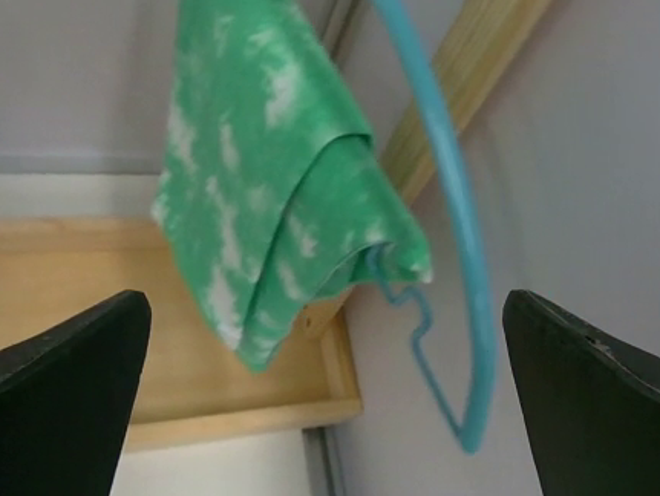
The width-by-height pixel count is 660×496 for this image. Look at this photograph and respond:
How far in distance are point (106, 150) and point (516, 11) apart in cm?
56.0

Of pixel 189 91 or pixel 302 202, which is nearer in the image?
pixel 302 202

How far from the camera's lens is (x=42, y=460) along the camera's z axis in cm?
9.9

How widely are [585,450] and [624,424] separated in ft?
0.054

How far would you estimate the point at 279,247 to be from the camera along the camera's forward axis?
32.8cm

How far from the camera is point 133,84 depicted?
0.635 metres

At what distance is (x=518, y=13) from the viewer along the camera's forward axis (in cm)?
29.8

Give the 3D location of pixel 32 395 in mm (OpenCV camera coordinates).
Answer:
(-47, 23, 95)

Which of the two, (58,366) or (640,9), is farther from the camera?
(640,9)

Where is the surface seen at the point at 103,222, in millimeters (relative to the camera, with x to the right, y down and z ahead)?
(-244, -28, 649)

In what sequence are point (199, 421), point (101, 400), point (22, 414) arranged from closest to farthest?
point (22, 414), point (101, 400), point (199, 421)

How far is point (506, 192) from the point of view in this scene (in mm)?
352

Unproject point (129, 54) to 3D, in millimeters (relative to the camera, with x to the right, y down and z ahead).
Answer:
(-202, -195, 596)

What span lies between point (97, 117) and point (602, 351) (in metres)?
0.665

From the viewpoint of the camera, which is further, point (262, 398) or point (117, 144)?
point (117, 144)

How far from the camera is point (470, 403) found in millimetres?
247

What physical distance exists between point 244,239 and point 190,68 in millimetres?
115

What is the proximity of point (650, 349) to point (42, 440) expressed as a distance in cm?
24.9

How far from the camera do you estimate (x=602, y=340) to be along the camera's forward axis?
111 millimetres

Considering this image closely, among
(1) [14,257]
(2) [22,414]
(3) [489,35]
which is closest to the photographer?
(2) [22,414]

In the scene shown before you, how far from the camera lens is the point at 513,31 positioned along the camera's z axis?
1.007 ft

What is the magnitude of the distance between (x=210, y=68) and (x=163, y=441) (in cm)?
37.3

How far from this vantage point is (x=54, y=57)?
58.2cm
